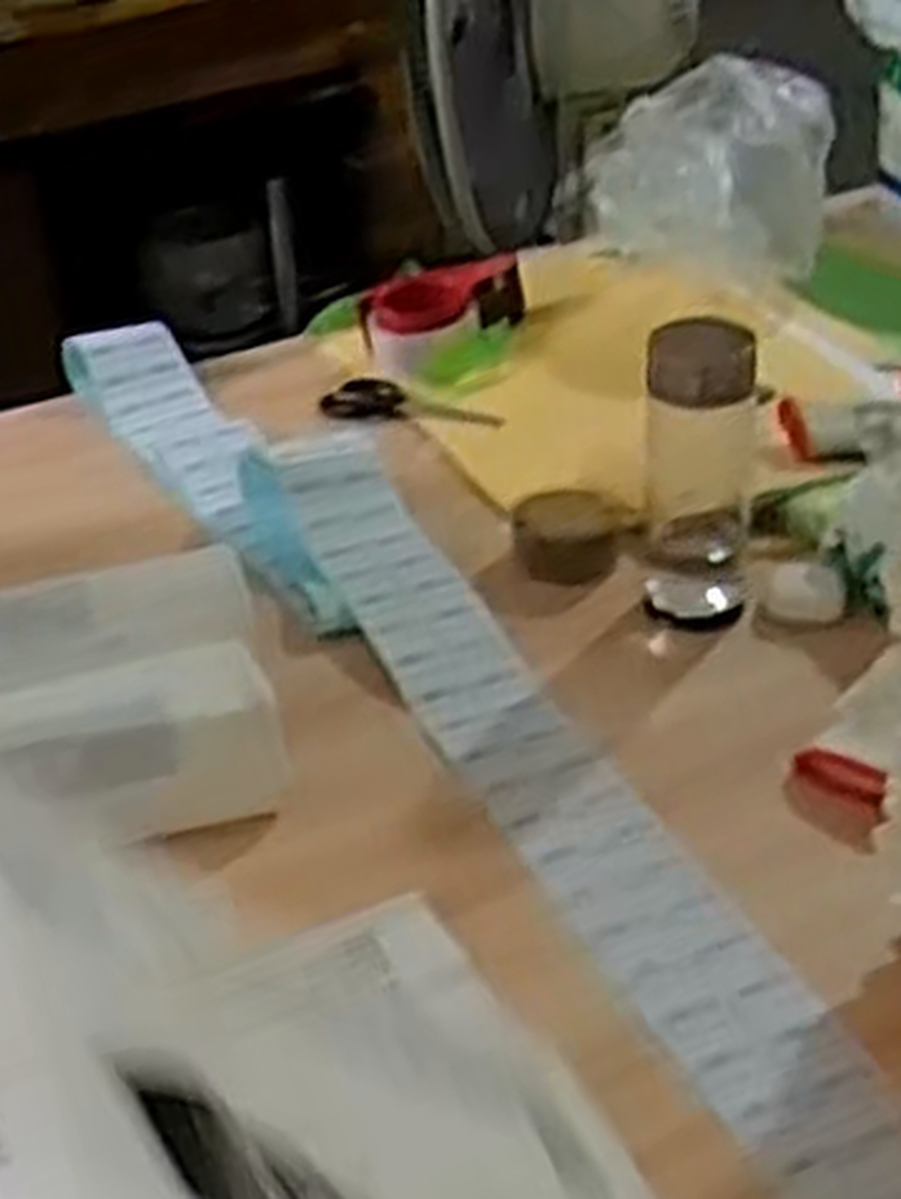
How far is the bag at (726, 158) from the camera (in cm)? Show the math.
Edges: (584, 171), (827, 173)
True size parallel to the image plane: about 20.5 cm
Apparent size = sqrt((827 - 584)^2 + (173 - 171)^2) = 243 px
Focal length: about 1700 px
Depth = focal length * true size / apparent size = 1700 * 20.5 / 243 = 143.4 cm
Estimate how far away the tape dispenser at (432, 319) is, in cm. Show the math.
Edges: (360, 311), (526, 311)
True size parallel to the image plane: about 13.7 cm
Apparent size = 526 - 360 = 166 px
Depth = focal length * true size / apparent size = 1700 * 13.7 / 166 = 140.3 cm
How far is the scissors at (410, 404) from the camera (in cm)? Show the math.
Edges: (320, 412), (502, 419)
True size parallel to the image plane: about 14.4 cm
Apparent size = sqrt((502 - 320)^2 + (419 - 412)^2) = 182 px
Depth = focal length * true size / apparent size = 1700 * 14.4 / 182 = 134.5 cm
